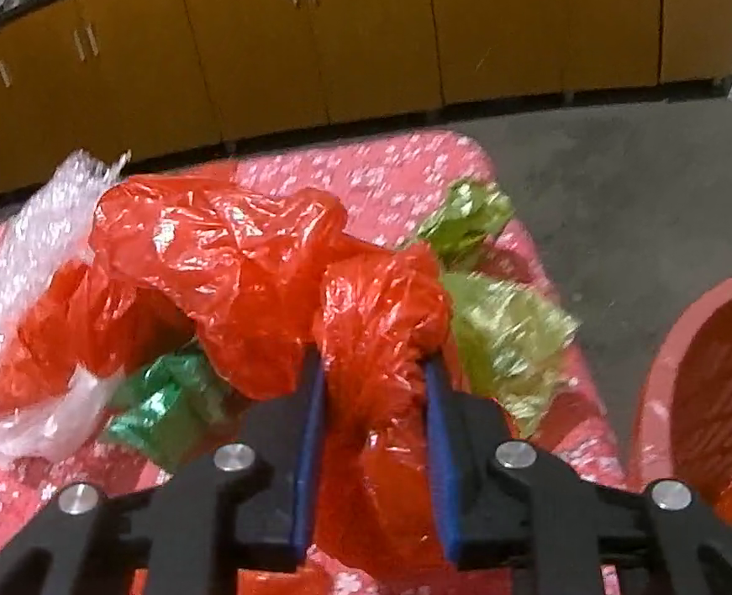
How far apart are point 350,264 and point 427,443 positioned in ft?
0.154

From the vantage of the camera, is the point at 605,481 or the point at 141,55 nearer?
the point at 605,481

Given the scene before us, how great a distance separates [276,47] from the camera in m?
1.442

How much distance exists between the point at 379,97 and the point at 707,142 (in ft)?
3.519

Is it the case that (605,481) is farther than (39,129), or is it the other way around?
(39,129)

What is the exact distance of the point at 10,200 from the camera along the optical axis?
5.953 ft

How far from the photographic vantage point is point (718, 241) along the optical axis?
38.62 inches

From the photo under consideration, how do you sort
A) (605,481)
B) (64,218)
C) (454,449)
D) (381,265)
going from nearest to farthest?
(454,449) < (381,265) < (605,481) < (64,218)

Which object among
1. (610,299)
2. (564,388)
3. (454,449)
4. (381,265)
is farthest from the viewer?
(610,299)

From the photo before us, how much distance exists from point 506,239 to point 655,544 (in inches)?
11.37

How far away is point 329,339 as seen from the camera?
113mm

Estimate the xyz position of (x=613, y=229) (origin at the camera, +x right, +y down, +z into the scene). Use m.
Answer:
(0.572, -0.147, 1.092)

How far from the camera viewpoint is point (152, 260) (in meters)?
0.135

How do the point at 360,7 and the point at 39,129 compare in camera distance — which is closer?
the point at 360,7

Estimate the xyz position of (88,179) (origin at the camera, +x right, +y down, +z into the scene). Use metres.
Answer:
(-0.177, -0.070, 0.288)

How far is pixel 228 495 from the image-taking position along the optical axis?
7.1cm

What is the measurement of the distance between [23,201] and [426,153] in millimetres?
2034

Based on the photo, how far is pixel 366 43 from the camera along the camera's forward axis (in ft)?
4.719

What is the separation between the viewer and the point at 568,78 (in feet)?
4.919

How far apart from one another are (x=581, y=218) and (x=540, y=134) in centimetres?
45.7

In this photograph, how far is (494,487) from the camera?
76 millimetres

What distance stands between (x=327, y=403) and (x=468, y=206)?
20.8 cm

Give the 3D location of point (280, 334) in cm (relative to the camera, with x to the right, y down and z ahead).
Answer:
(-2.1, 0.9, 12.5)
